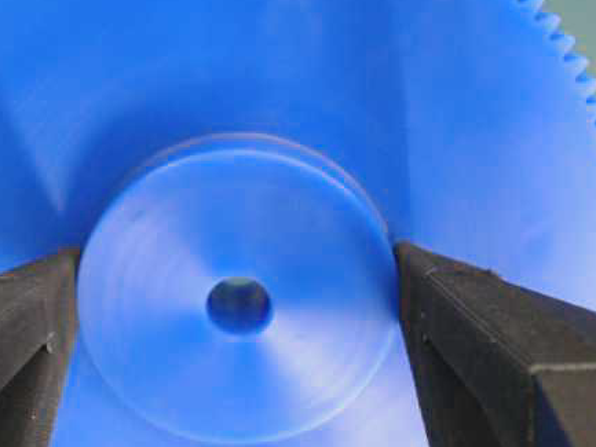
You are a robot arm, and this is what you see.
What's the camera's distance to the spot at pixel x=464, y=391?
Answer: I'd say 5.4 inches.
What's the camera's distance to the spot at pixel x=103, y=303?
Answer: I'd say 6.3 inches.
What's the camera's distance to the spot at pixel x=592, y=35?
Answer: I'd say 11.5 inches.
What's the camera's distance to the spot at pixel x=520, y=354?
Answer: I'd say 4.1 inches.
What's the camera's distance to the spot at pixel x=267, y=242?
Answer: I'd say 6.3 inches.
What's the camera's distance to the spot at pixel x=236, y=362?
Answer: I'd say 6.6 inches.
